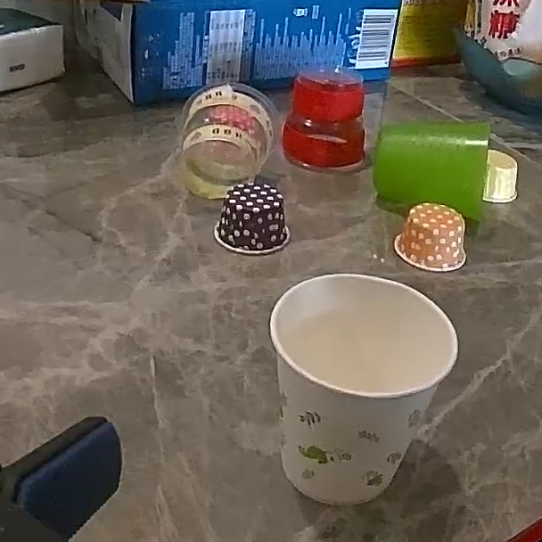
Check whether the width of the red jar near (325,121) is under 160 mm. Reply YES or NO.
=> YES
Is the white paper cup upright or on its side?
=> The white paper cup is standing upright.
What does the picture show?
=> Several cups, small polka-dot paper baking cups and clear and red containers sit on a marbled surface, with boxes and a bowl behind them.
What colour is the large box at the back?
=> The large box at the back is blue.
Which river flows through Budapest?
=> The Danube
